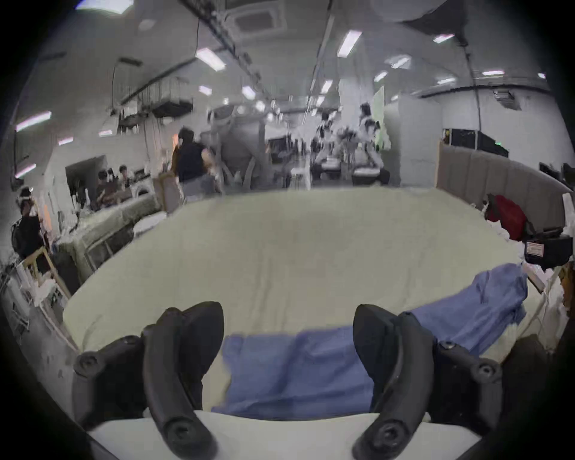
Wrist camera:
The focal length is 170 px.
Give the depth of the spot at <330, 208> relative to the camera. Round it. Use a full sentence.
In camera coordinates, the spot at <330, 208> has a depth of 0.7 metres.

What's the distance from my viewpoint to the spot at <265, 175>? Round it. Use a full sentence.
The camera is separated from the spot at <265, 175> by 1.3 metres.

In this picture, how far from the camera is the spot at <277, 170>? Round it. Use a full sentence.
The distance between the lens and the spot at <277, 170> is 1.5 metres.

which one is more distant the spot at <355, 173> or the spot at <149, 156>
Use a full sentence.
Of the spot at <355, 173> and the spot at <149, 156>, the more distant from the viewpoint is the spot at <149, 156>.

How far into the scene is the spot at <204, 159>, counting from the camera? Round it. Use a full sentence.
The spot at <204, 159> appears at a camera distance of 1.4 metres.

